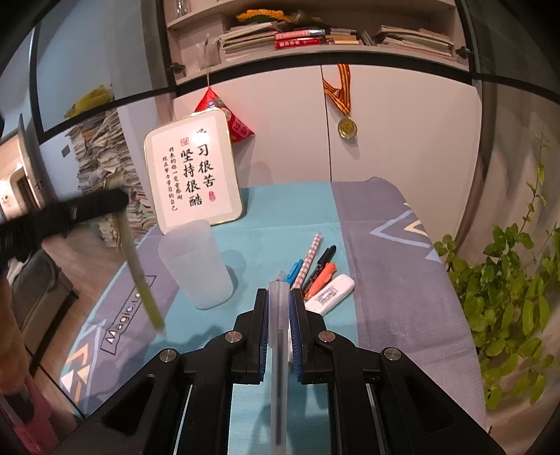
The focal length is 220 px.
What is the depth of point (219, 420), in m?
0.040
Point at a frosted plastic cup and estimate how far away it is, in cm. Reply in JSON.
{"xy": [195, 266], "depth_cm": 22.3}
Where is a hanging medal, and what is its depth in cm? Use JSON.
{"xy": [348, 127], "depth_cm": 53.5}
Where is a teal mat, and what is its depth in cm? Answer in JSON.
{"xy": [266, 217], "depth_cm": 41.9}
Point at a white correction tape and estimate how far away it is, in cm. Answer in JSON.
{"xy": [330, 294], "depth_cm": 24.0}
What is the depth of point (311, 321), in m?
0.091
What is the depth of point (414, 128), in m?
0.486
